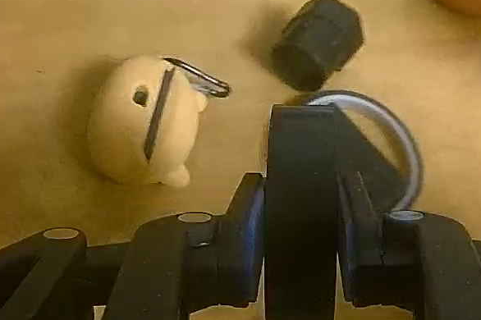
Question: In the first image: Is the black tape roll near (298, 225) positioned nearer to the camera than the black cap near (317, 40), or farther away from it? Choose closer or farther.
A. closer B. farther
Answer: A

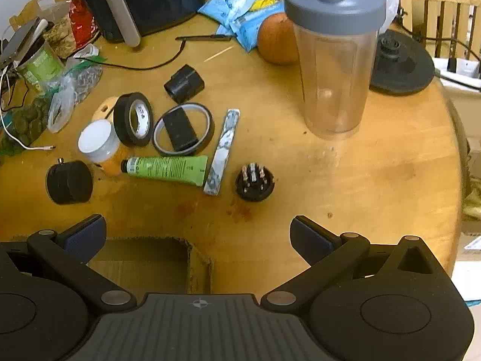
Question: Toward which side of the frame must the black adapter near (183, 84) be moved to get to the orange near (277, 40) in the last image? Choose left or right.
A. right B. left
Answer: A

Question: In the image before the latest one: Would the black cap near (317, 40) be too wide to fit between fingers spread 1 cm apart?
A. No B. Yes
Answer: B

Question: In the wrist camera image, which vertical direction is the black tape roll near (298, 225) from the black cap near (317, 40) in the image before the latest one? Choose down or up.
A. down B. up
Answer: A

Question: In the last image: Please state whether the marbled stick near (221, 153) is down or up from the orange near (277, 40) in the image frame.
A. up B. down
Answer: B

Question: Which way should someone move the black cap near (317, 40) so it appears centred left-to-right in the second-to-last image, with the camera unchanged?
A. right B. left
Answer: B

